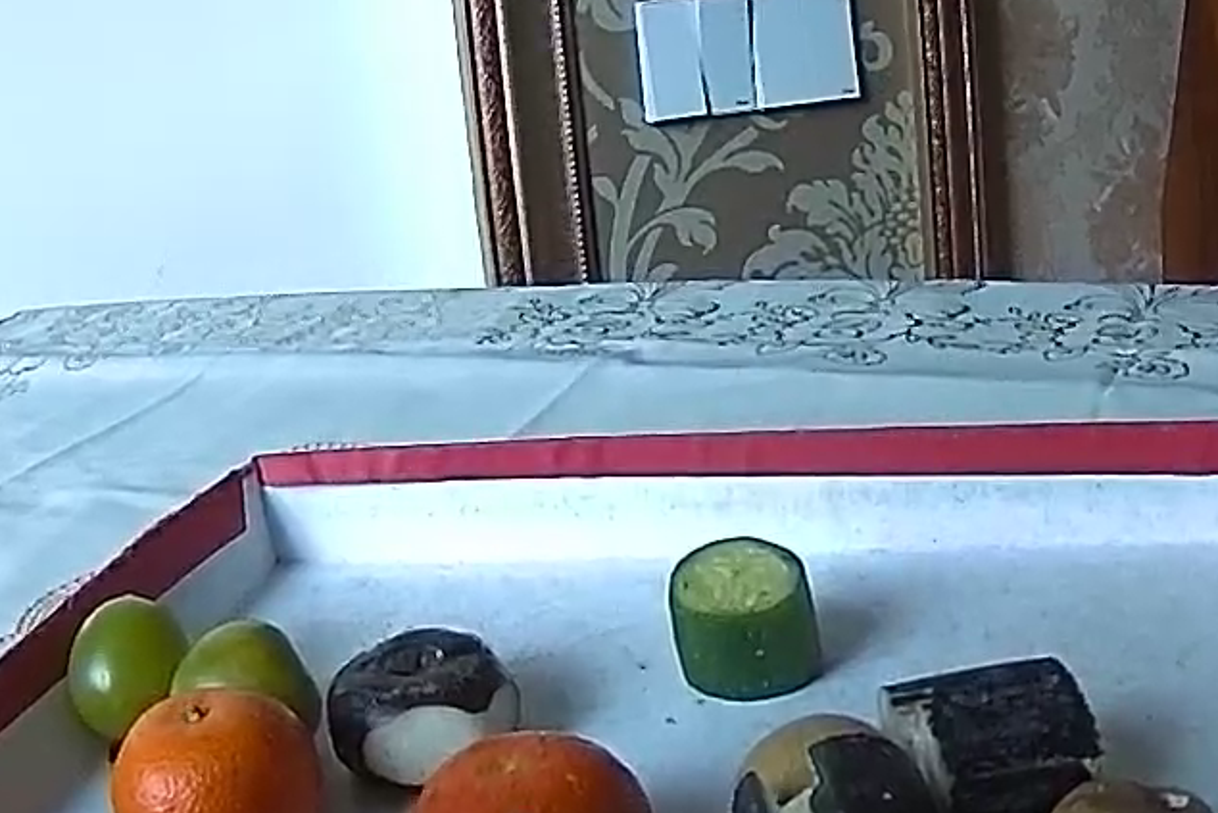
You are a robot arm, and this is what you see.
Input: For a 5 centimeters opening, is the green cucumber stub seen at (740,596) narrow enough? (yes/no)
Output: Yes.
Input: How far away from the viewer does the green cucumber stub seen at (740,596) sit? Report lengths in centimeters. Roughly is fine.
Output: 31 centimeters.
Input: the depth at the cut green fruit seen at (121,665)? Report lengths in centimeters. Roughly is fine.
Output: 31 centimeters.
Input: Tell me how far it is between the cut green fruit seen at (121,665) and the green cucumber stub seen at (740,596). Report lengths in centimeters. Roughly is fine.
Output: 14 centimeters.
